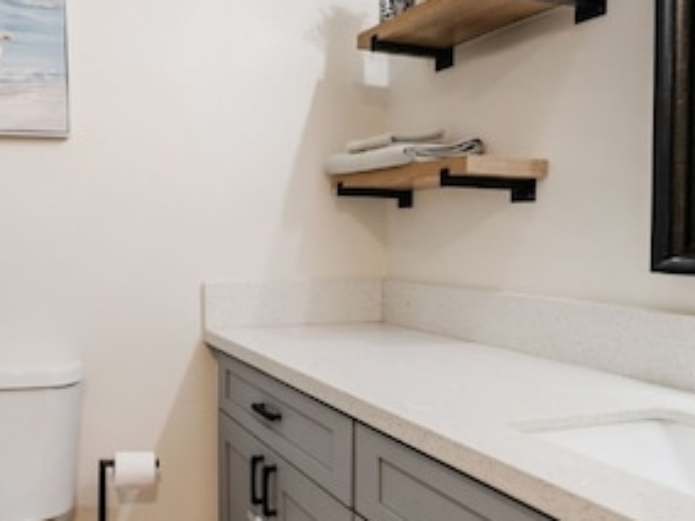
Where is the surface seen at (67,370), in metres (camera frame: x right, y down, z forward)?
(-0.71, 0.28, 1.59)

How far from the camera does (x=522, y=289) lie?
67.0 inches

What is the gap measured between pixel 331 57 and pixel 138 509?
145 cm

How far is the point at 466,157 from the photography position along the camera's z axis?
154 centimetres

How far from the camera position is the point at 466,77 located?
1.85 m

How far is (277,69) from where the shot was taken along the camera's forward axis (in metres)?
1.97

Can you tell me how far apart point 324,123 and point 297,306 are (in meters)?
0.56

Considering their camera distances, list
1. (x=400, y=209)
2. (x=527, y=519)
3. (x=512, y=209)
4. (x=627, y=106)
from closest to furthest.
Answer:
1. (x=527, y=519)
2. (x=627, y=106)
3. (x=512, y=209)
4. (x=400, y=209)

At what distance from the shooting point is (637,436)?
1188mm

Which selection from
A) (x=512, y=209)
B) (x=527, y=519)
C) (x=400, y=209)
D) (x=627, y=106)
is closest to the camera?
(x=527, y=519)

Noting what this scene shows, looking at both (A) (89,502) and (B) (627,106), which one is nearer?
(B) (627,106)

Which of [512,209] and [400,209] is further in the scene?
[400,209]

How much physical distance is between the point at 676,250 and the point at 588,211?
0.72 feet

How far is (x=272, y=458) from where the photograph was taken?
5.17ft

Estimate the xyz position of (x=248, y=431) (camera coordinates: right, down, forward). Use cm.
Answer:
(-27, 43, 171)

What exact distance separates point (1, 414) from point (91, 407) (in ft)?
0.95

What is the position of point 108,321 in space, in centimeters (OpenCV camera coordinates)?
(-67, 17, 177)

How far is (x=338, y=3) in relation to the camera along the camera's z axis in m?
2.05

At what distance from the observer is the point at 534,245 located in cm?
167

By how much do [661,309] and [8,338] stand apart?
4.87 feet

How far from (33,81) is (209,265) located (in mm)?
704

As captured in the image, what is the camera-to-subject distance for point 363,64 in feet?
6.89
